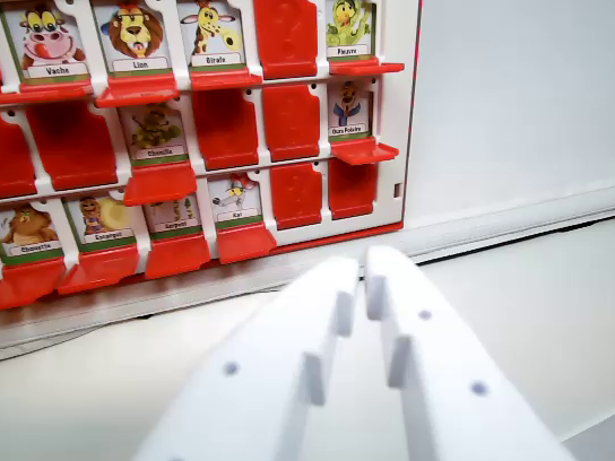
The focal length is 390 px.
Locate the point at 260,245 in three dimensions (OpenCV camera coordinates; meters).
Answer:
(-0.023, 0.007, 0.190)

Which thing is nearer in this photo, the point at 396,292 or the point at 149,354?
the point at 396,292

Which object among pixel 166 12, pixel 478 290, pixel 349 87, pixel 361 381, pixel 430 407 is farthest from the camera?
pixel 478 290

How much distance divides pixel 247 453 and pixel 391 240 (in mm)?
204

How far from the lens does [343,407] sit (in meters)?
0.22

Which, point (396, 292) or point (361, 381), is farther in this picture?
point (361, 381)

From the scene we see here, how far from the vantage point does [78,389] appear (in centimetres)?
20.2

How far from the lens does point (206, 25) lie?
167 mm

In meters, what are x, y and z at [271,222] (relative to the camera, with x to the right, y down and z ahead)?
(-0.019, -0.005, 0.213)

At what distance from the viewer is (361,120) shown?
0.673 ft

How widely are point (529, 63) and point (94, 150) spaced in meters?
0.26

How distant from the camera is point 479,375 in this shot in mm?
62

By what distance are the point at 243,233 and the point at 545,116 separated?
21.9 cm

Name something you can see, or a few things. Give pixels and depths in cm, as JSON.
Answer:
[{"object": "polar bear card", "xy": [349, 113], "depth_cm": 20.2}]

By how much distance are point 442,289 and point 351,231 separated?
0.08m

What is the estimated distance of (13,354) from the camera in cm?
19.8

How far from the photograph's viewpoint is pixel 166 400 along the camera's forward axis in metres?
0.21

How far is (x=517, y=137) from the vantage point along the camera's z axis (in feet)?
0.85
